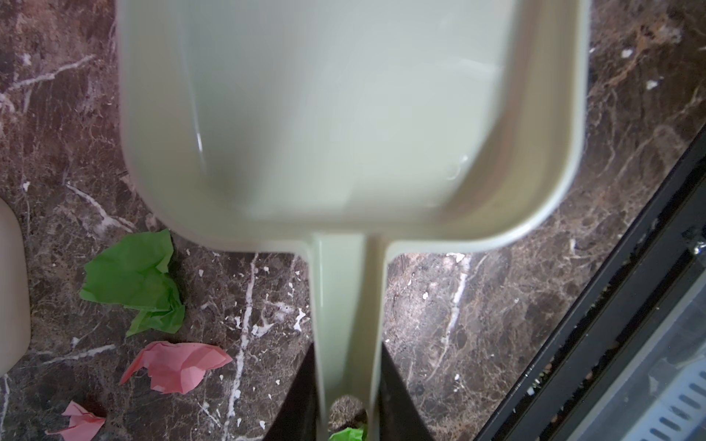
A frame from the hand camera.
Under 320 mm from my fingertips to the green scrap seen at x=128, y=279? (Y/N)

Y.

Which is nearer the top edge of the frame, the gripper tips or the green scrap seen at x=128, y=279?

The green scrap seen at x=128, y=279.

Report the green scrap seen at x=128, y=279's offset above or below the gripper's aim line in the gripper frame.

48 mm down.

